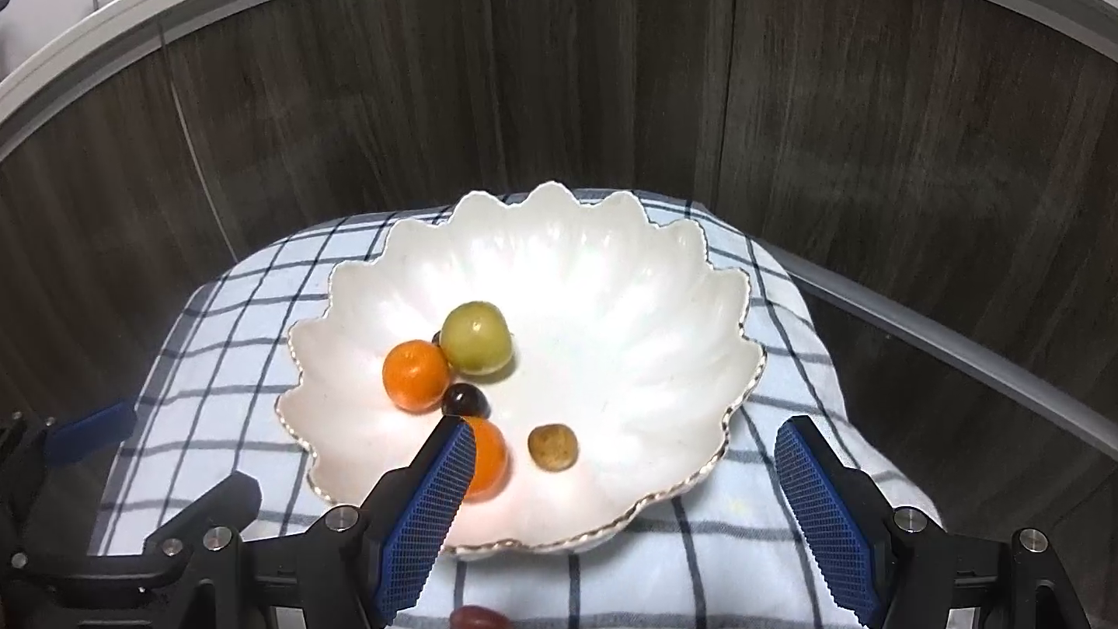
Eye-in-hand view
Measured across, the small brown fruit @ 552,448 comes to 27 millimeters.
Of the two, the red oblong fruit @ 481,624 and the metal rail @ 967,350, the farther is the metal rail.
From the lens, the dark grape @ 465,400 is about 263 millimeters away.
Comparing the small brown fruit @ 552,448 and the green fruit @ 477,337, the smaller distance from the camera belongs to the small brown fruit.
The white scalloped bowl @ 657,298 has a depth from the camera of 335 millimeters.
